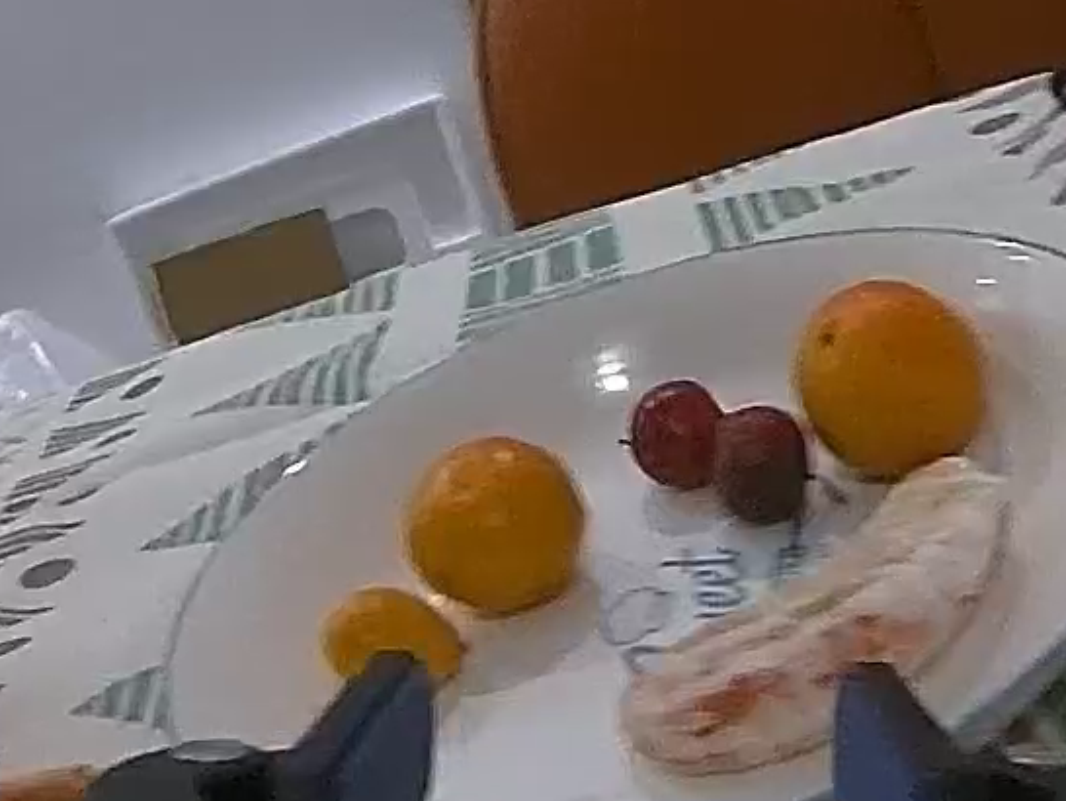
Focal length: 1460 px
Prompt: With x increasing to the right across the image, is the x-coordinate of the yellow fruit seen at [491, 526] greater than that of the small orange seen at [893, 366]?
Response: no

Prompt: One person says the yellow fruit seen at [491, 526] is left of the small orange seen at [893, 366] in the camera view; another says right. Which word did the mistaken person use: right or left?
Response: right

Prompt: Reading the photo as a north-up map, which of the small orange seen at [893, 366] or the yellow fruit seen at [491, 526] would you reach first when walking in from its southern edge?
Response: the yellow fruit

